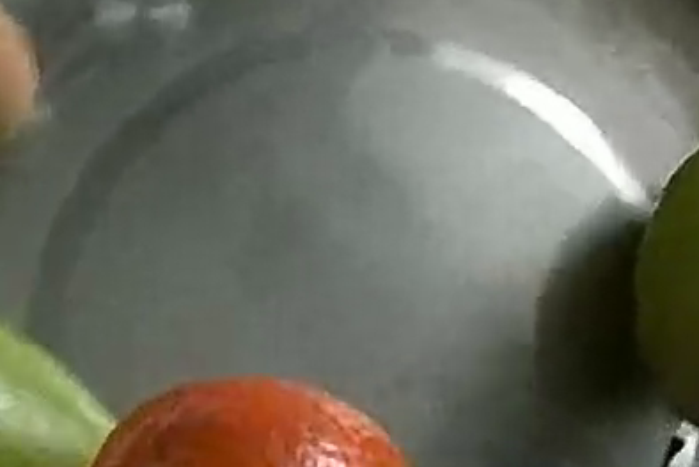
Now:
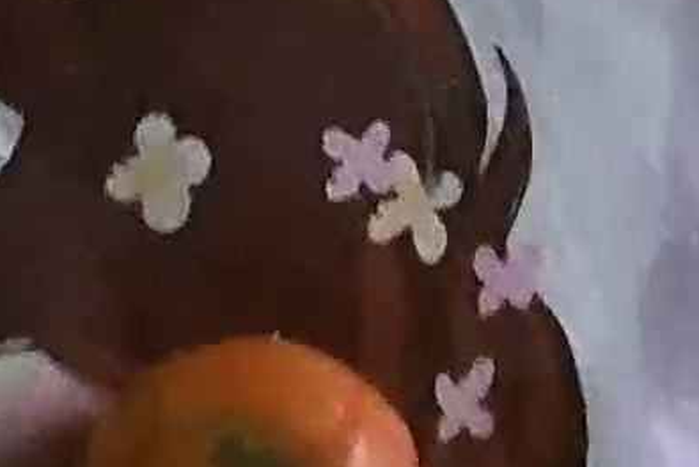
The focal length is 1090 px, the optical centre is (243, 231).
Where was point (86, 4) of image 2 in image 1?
out of view
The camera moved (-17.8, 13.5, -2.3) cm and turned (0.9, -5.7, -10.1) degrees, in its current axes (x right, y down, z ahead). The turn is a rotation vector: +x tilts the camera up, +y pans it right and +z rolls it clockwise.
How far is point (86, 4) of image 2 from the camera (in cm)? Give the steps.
In image 1: out of view, so can't triangulate
Depth ≈ 13.9 cm
